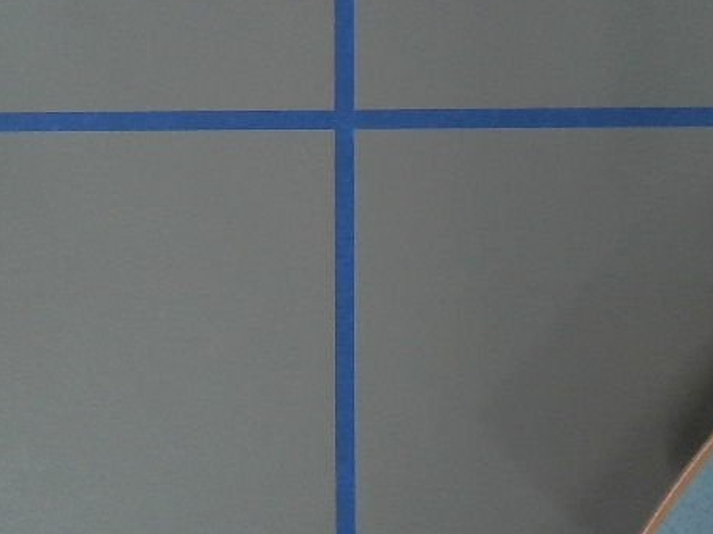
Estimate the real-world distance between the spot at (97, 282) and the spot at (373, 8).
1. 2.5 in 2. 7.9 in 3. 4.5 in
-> 2
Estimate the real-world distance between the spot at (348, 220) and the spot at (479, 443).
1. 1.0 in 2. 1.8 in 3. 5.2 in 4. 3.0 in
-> 3
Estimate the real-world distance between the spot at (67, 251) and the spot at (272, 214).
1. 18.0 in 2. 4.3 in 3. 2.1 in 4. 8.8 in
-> 2
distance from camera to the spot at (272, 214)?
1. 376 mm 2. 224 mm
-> 1
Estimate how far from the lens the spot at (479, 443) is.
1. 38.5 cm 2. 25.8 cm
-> 1
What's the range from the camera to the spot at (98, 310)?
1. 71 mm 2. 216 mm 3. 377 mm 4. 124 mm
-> 3
